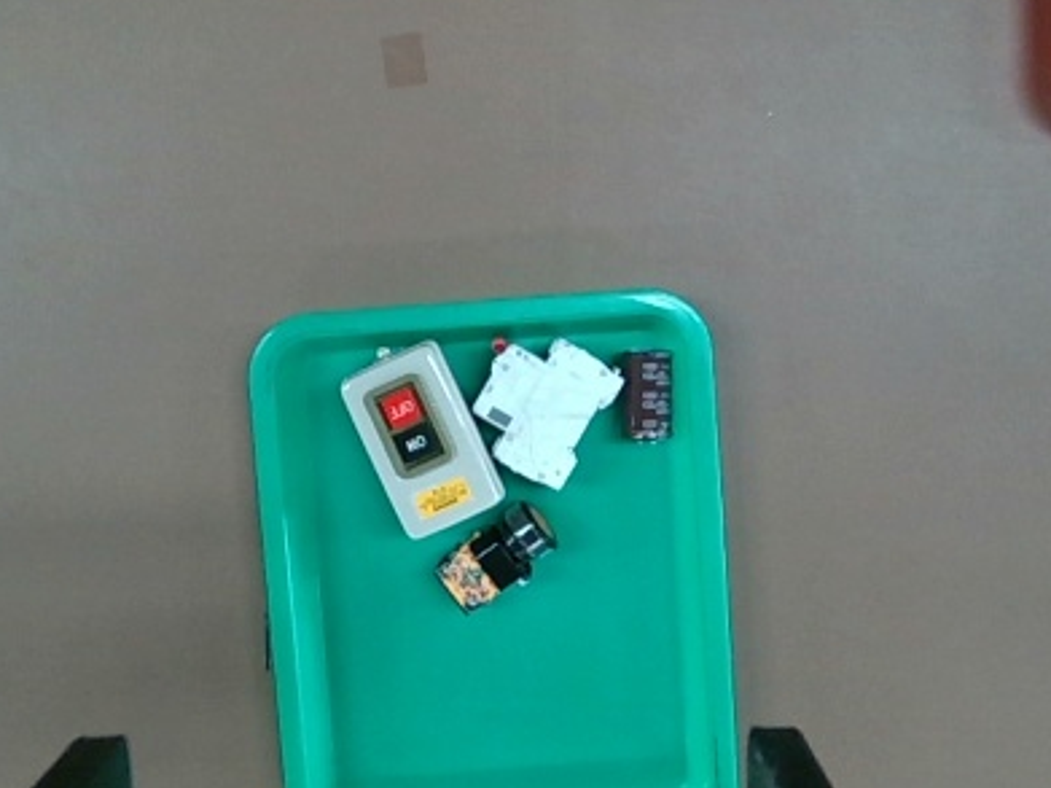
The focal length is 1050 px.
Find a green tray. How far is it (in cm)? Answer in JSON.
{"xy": [503, 775], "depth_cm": 63.2}
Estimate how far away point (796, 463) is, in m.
0.621
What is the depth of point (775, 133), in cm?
60.8
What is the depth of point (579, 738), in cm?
63.0
